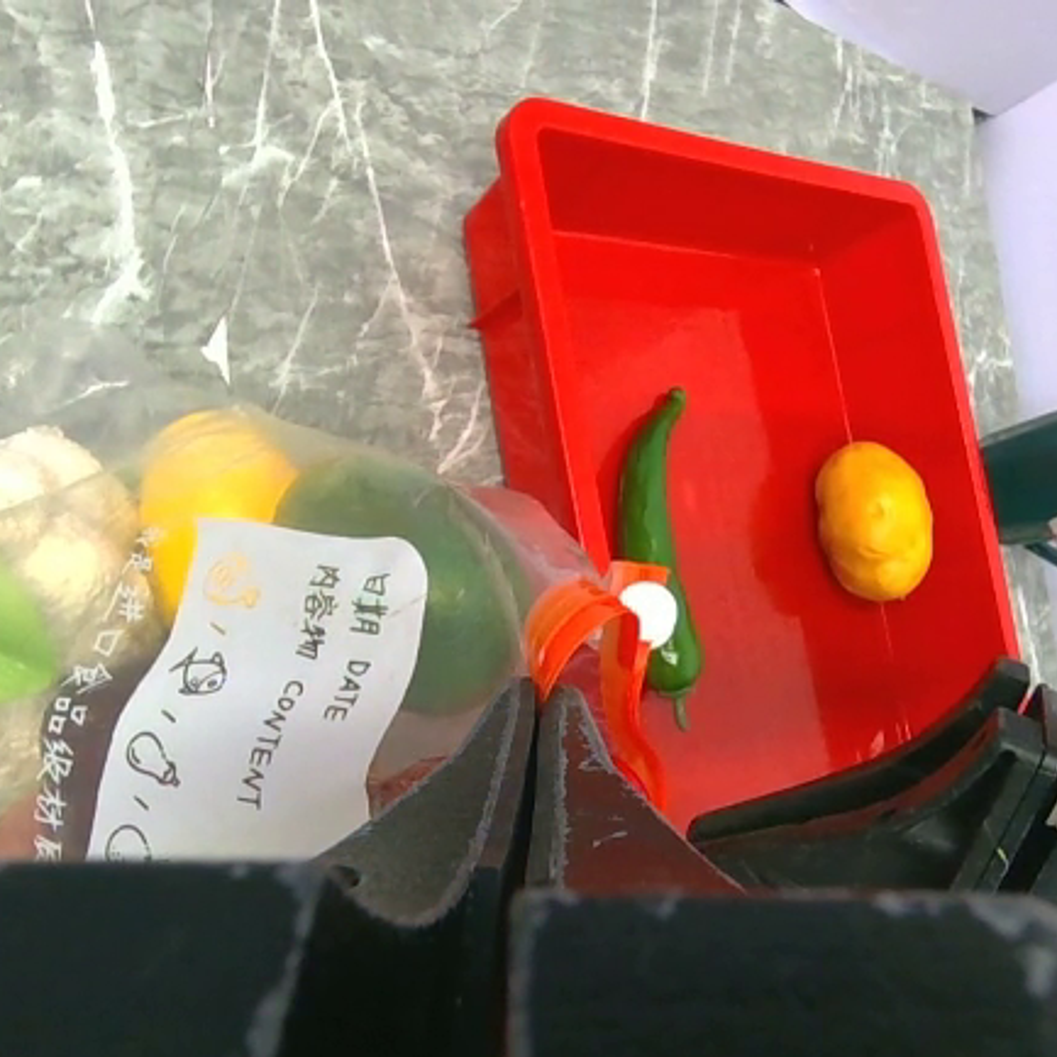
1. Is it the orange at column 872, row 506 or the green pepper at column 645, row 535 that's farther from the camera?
The orange is more distant.
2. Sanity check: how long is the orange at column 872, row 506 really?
around 8.9 centimeters
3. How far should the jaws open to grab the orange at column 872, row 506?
Just about 6.3 centimeters.
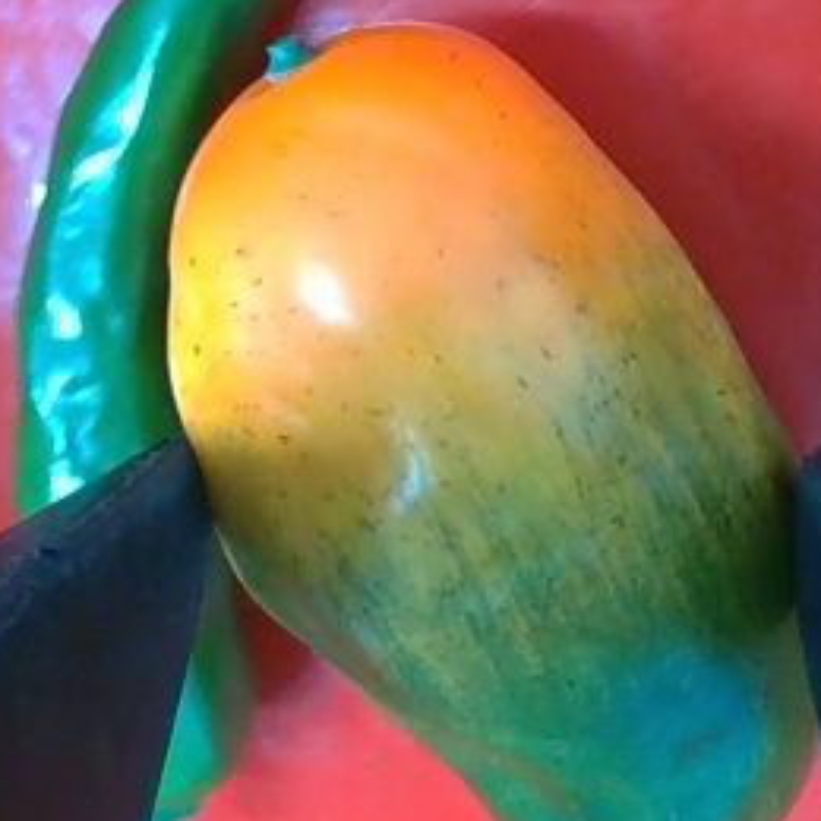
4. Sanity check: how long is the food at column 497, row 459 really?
around 9.8 centimeters
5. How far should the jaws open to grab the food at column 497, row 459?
Just about 5.9 centimeters.
